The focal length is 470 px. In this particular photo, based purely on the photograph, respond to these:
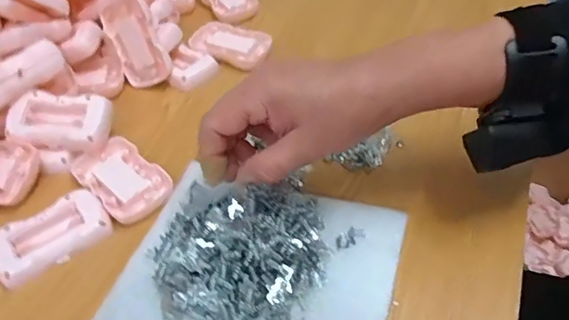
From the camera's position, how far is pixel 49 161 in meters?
0.415

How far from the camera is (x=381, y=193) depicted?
40.3cm

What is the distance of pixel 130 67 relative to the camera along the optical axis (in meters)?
0.503

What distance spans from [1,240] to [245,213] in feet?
0.615

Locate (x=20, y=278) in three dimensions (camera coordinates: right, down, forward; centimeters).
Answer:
(-19.0, 8.5, 33.9)

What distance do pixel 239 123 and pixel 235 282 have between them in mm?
105

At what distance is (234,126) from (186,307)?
0.124m

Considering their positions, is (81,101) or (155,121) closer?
(81,101)

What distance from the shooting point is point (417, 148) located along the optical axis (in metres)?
0.429

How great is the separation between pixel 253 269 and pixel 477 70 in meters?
0.191

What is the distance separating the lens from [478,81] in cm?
29.6

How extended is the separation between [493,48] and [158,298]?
0.895 feet

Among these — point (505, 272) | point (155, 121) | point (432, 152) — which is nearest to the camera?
point (505, 272)

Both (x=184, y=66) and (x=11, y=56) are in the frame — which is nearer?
(x=11, y=56)

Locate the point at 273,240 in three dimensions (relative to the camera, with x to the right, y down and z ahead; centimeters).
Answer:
(-0.7, 5.6, 32.8)

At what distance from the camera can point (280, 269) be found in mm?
321

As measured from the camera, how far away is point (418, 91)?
11.87 inches

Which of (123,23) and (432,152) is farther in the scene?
(123,23)

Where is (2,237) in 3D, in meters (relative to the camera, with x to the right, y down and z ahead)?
(-0.215, 0.059, 0.360)

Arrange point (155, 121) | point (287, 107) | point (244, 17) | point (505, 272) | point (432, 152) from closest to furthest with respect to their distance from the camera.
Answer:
point (287, 107) → point (505, 272) → point (432, 152) → point (155, 121) → point (244, 17)

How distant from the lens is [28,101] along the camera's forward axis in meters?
0.421

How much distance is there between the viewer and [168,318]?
0.315 meters

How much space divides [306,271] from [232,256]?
5.3 centimetres
